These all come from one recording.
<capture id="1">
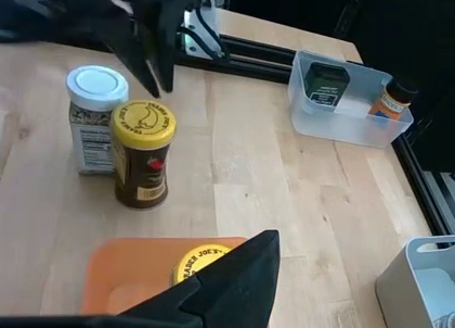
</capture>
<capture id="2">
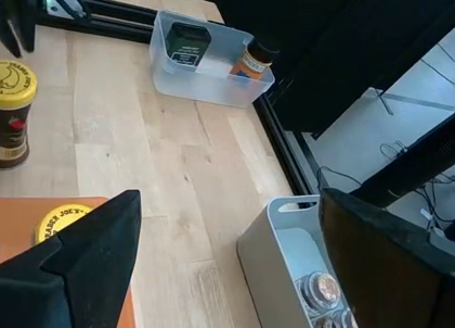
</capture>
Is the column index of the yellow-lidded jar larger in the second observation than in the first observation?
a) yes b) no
b
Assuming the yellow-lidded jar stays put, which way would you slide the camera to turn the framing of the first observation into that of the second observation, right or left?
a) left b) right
b
